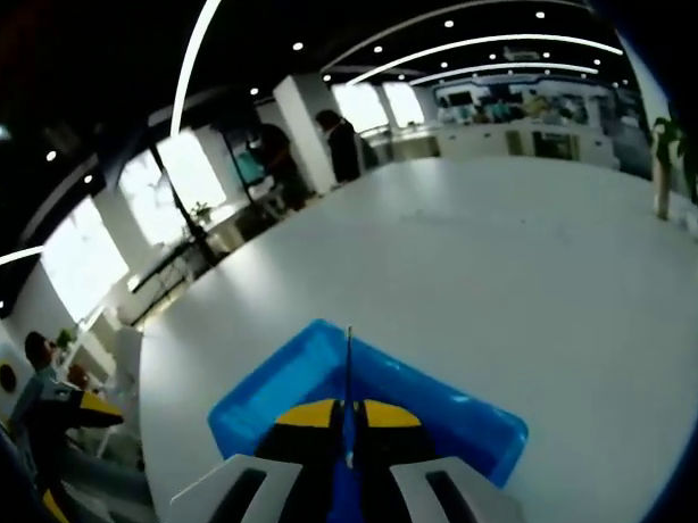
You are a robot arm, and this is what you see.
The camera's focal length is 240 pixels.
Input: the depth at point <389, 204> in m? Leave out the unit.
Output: 0.554
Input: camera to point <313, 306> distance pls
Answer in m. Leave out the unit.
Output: 0.306
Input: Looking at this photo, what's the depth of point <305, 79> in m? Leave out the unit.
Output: 3.040
